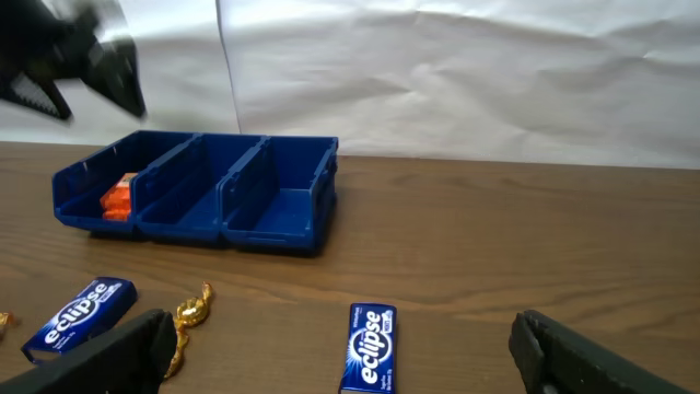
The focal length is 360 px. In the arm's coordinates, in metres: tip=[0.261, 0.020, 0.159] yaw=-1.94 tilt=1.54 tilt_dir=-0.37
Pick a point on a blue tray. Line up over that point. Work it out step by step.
Blue tray: pixel (234, 187)
Where the gripper would land: below the picture
Gap right in the picture ≈ -0.130 m
Gap up in the picture ≈ 0.269 m
Picture right, in the arm's axes = (cos(yaw), sin(yaw)) = (cos(-1.94), sin(-1.94)) = (-0.361, -0.933)
Picture up, in the arm's axes = (-sin(yaw), cos(yaw)) = (0.933, -0.361)
Move = gap right × picture right + gap up × picture up = -0.130 × (-0.361, -0.933) + 0.269 × (0.933, -0.361) = (0.298, 0.024) m
Goal = tip + move = (0.261, 0.020) + (0.298, 0.024) = (0.559, 0.044) m
Length of the move = √(0.298² + 0.024²) = 0.299 m
Lined up before moving (within 0.02 m)? 0.299 ≥ 0.02, so no
